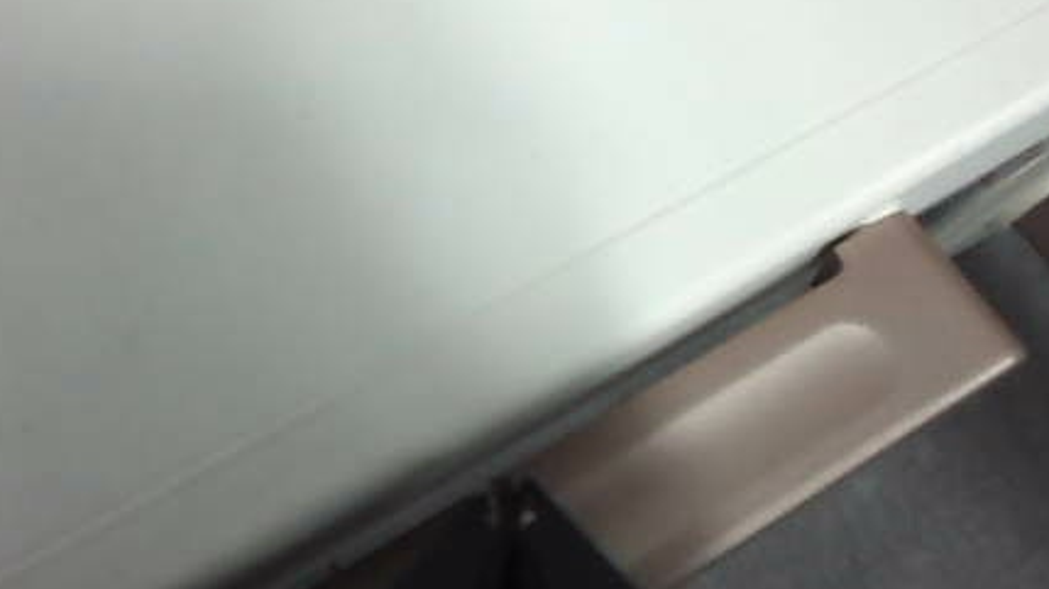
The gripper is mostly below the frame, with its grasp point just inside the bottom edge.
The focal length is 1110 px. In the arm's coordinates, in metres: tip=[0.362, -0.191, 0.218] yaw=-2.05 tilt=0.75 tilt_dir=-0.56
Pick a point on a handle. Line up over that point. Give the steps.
Handle: pixel (783, 433)
Where the gripper would land: (517, 567)
Gap right in the image ≈ 0.035 m
Gap up in the image ≈ 0.019 m
Image right, in the arm's axes = (cos(yaw), sin(yaw)) = (cos(-2.05), sin(-2.05)) = (-0.461, -0.887)
Image up, in the arm's axes = (-sin(yaw), cos(yaw)) = (0.887, -0.461)
Move = gap right · image right + gap up · image up = 0.035 · (-0.461, -0.887) + 0.019 · (0.887, -0.461) = (0.001, -0.040) m
New position = tip + move = (0.362, -0.191) + (0.001, -0.040) = (0.363, -0.231) m
Length of the move = √(0.001² + (-0.040)²) = 0.040 m
Lined up before the move (within 0.02 m)? 0.040 ≥ 0.02, so no
